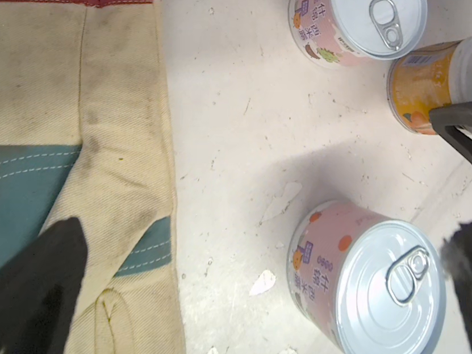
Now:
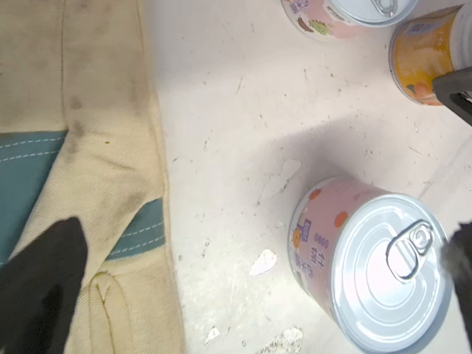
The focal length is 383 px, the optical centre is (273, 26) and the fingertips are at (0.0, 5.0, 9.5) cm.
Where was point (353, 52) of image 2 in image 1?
[354, 79]
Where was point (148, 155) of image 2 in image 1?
[159, 173]
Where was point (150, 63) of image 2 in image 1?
[164, 82]
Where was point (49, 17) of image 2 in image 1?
[69, 32]
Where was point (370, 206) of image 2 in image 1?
[373, 231]
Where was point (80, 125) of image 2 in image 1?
[96, 140]
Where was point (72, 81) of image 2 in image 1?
[89, 96]
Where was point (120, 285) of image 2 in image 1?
[125, 302]
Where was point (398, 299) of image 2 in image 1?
[396, 322]
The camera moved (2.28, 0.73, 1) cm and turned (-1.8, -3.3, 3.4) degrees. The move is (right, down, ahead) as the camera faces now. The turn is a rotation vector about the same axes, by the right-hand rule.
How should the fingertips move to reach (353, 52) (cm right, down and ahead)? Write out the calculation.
In image 1: (354, 79)
Lens distortion: small
Without the rotation = (354, 79) rotated by (1.8, 3.3, -3.4) degrees = (380, 62)
Shift in x = 380 - 353 = 27 px
Pixels from centre = 380 - 273 = 107 px
Depth = (focal length · move right - pixels from centre · move ahead) / shift = (383 · 2.28 - 107 · 1) / 27 = (873.24 - 107) / 27 = 766.24 / 27 = 28.4 cm
Right of the camera = (x - centre x) · depth / focal length = (353 - 273) · 28.4 / 383 = 5.9 cm
Down from the camera = (y - centre y) · depth / focal length = (52 - 26) · 28.4 / 383 = 1.9 cm
From the fingertips = (right, down, depth) - fingertips = (5.9, 1.9, 28.4) - (0.0, 5.0, 9.5) = (5.9, -3.1, 18.9) cm
If I closed now, would that point be between the fingertips? no
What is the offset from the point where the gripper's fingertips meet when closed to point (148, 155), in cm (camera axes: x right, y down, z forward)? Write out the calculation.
In image 1: (159, 173)
Lens distortion: small
Without the rotation = (159, 173) rotated by (1.8, 3.3, -3.4) degrees = (192, 163)
Shift in x = 192 - 148 = 44 px
Pixels from centre = 192 - 273 = -81 px
Depth = (focal length · move right - pixels from centre · move ahead) / shift = (383 · 2.28 - (-81) · 1) / 44 = (873.24 - (-81)) / 44 = 954.24 / 44 = 21.7 cm
Right of the camera ≈ -7.1 cm
Down from the camera ≈ 6.8 cm
From the fingertips = (right, down, depth) - fingertips = (-7.1, 6.8, 21.7) - (0.0, 5.0, 9.5) = (-7.1, 1.8, 12.2) cm
If I closed now, would that point be between the fingertips? no
